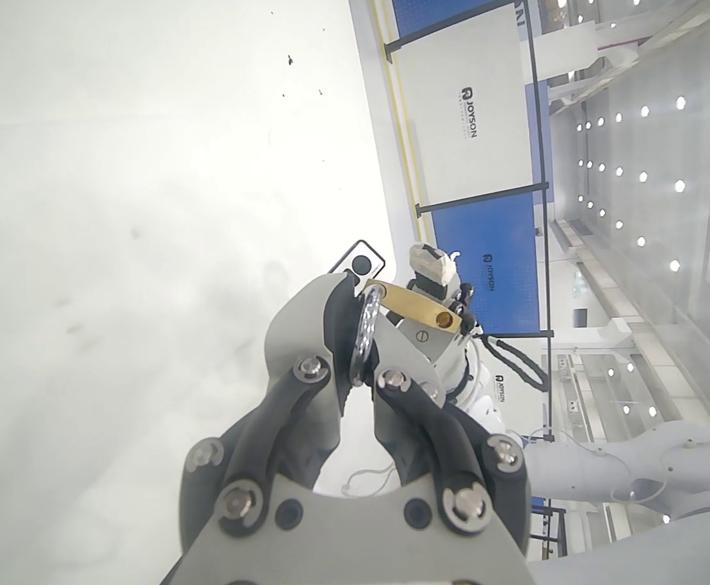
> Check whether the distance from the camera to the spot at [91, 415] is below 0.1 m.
No
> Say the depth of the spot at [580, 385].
488.6 cm
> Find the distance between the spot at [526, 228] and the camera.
274.7 cm
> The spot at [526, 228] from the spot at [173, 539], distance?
314.2 cm
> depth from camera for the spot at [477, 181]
272.5 cm
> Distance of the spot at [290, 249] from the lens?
37.3 cm
